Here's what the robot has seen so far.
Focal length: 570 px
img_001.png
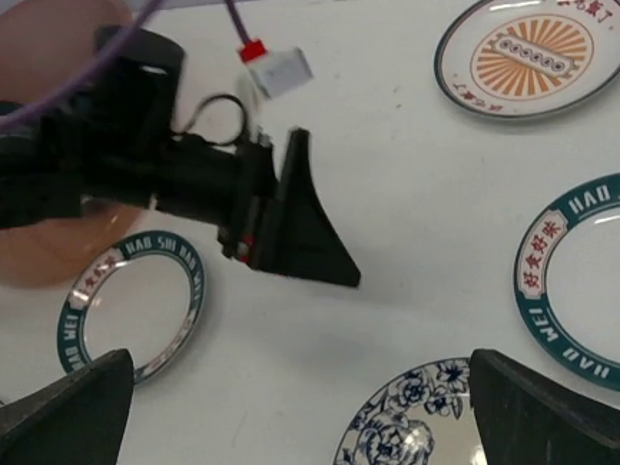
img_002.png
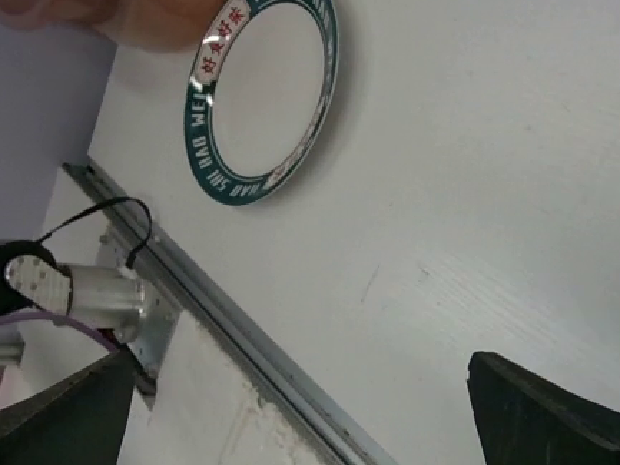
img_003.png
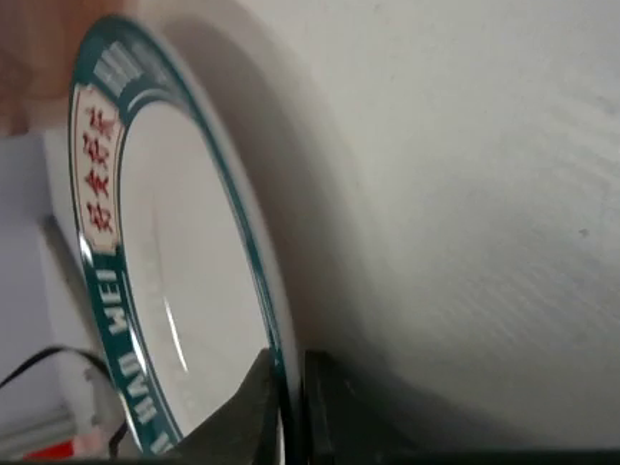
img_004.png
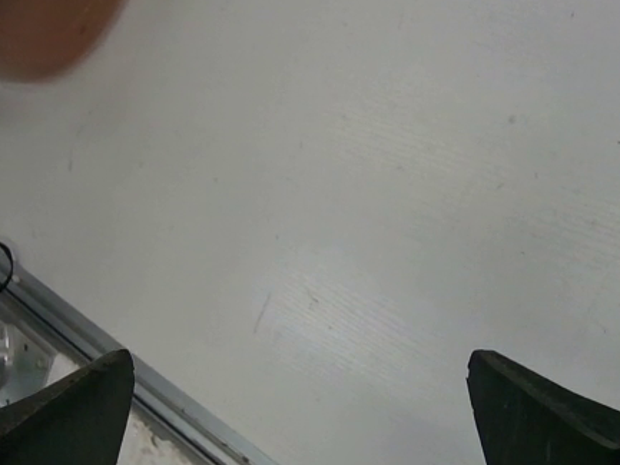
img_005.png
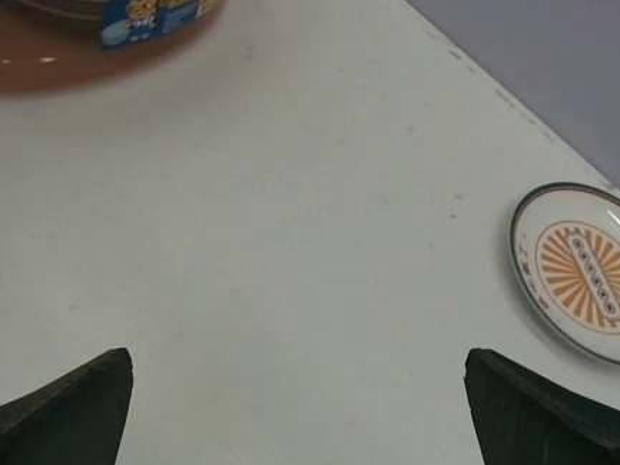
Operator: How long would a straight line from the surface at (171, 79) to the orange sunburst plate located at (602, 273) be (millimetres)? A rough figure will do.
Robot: 458 millimetres
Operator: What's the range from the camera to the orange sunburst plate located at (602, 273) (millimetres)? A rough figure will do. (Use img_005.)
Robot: 554 millimetres
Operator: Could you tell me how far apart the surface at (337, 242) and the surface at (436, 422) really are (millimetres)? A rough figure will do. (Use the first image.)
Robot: 176 millimetres
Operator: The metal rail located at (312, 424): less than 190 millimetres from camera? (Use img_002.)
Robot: No
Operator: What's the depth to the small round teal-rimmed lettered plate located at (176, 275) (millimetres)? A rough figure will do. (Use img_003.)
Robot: 215 millimetres
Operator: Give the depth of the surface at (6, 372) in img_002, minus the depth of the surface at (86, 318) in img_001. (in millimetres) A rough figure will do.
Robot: 249 millimetres
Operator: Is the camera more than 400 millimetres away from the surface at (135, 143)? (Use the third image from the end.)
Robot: No
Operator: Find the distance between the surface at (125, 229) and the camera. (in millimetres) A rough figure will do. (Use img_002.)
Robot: 648 millimetres
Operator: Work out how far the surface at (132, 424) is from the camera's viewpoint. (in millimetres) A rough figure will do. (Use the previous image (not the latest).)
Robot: 449 millimetres
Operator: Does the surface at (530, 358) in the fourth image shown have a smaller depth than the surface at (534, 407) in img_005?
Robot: No
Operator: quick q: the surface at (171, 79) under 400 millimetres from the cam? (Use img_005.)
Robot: No
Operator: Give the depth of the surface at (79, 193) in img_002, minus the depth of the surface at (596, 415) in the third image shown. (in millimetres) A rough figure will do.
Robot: 667 millimetres
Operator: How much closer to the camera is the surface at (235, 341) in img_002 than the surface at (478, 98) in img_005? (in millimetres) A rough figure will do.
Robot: 168 millimetres
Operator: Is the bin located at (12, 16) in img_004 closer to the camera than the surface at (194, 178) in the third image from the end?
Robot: No
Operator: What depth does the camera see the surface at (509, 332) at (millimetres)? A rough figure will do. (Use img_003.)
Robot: 92 millimetres
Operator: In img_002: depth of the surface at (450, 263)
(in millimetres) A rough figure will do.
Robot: 345 millimetres
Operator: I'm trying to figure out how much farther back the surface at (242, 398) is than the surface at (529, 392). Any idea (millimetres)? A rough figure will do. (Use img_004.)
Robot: 294 millimetres
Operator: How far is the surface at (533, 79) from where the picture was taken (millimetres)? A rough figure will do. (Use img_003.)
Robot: 81 millimetres
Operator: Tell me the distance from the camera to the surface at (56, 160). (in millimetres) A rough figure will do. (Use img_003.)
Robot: 443 millimetres
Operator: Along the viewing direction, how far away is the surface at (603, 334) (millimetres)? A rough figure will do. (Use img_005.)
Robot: 511 millimetres
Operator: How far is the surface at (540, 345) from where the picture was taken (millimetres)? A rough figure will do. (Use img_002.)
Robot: 298 millimetres
